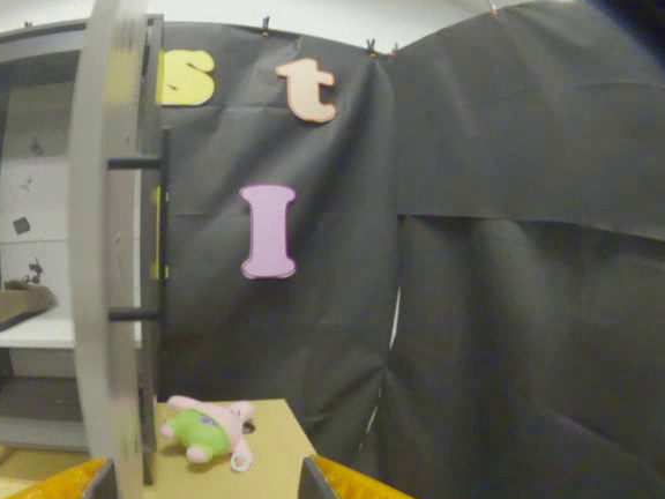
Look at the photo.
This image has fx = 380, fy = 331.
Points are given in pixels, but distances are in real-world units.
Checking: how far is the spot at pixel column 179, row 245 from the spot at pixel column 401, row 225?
665 mm.
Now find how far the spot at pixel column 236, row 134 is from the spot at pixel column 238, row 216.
273 mm.
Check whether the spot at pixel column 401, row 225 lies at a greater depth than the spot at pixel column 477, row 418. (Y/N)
Y.
